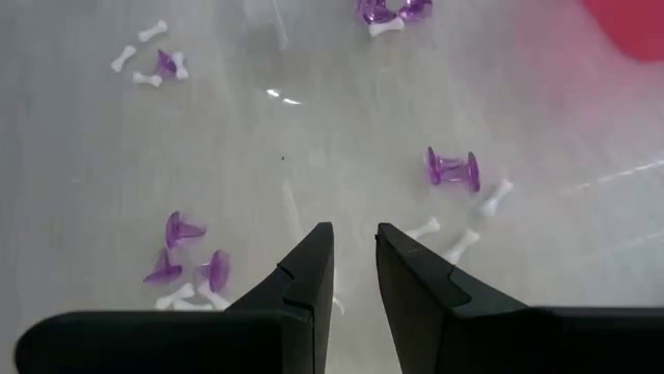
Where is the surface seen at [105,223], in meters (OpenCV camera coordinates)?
(-0.155, 0.027, 0.230)

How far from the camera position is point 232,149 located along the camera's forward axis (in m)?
0.23

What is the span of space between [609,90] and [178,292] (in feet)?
0.96

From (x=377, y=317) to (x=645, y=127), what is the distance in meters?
0.19

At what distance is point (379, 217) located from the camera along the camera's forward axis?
20.3 cm

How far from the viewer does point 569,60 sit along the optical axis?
0.22 meters

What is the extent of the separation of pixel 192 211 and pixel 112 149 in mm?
88

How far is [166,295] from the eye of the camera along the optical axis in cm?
20.8

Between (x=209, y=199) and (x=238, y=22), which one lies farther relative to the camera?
(x=238, y=22)

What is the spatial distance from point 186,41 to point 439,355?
0.29 meters

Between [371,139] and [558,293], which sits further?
[371,139]

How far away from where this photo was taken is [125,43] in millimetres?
282

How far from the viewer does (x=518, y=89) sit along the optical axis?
21.5 centimetres

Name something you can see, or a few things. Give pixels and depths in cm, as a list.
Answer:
- purple trinket [450,165]: 20.6 cm

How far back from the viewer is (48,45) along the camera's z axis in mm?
297

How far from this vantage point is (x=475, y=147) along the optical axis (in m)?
0.21

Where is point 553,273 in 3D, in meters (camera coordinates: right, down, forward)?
(0.119, 0.047, 0.179)

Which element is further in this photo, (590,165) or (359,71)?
(359,71)
